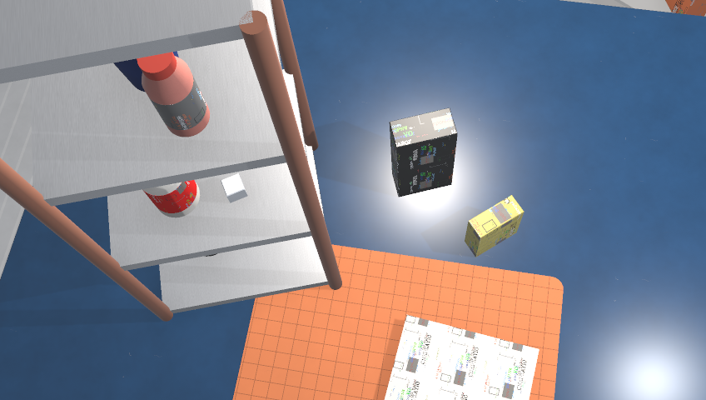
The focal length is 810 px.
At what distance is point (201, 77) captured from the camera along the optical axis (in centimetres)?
79.2

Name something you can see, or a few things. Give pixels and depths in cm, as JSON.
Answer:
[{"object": "block", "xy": [234, 187], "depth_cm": 95.5}, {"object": "box", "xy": [423, 152], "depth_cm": 108.1}, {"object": "bottle", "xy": [174, 93], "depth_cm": 69.8}]

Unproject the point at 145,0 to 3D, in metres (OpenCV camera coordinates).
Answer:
(-0.146, -0.140, 0.571)

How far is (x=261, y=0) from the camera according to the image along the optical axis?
0.821m

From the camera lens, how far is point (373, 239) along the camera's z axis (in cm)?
118.9

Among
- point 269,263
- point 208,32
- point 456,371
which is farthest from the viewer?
point 269,263

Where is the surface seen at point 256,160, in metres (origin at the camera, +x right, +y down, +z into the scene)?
(-0.090, -0.037, 0.756)

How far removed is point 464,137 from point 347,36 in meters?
0.258

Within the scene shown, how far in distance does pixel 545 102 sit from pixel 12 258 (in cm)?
84.0

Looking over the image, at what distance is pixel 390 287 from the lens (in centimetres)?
115.9

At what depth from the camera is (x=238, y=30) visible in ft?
1.849

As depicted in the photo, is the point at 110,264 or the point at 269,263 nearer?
the point at 110,264

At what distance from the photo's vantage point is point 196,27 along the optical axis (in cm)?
55.9

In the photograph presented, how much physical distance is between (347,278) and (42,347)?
0.446 metres

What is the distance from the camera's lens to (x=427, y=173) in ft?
3.780

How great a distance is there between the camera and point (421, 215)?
1.198m

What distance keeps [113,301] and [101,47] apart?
69.3 centimetres

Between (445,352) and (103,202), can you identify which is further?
(103,202)
